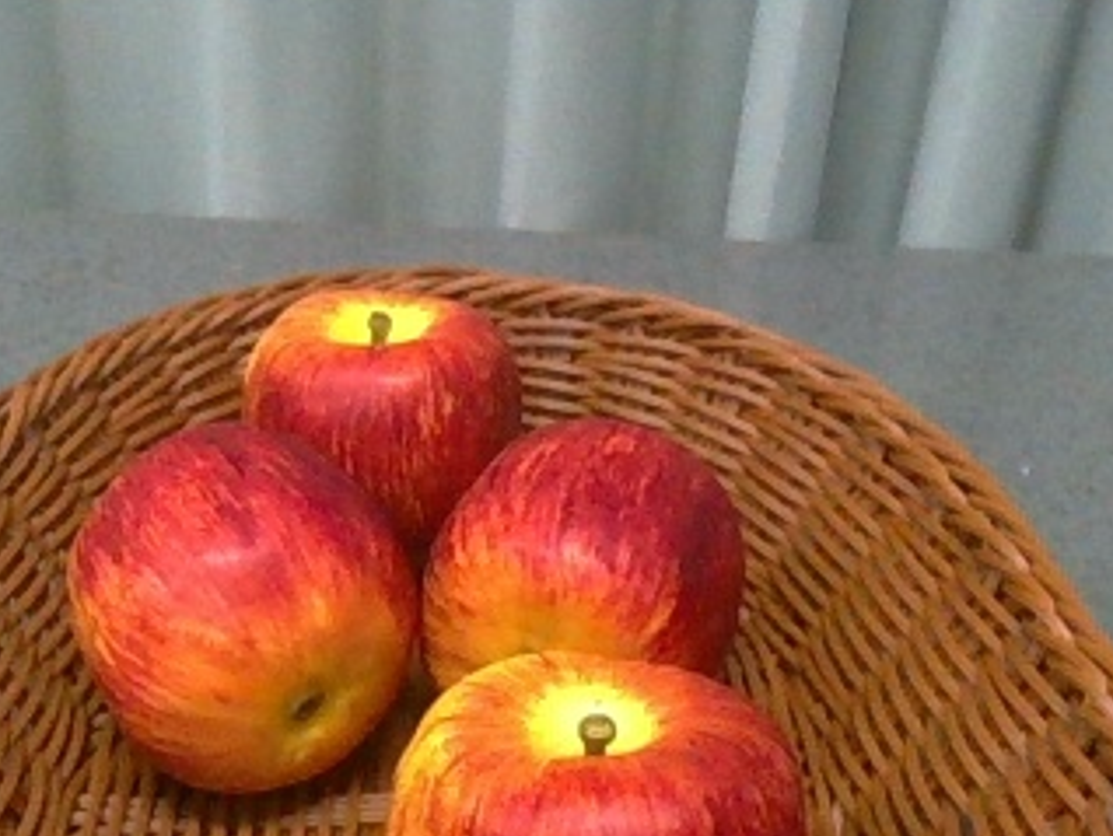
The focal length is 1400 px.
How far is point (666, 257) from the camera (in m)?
0.609
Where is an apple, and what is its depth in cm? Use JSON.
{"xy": [246, 599], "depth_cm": 26.2}
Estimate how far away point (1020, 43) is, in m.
0.585
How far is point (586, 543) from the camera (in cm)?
26.9
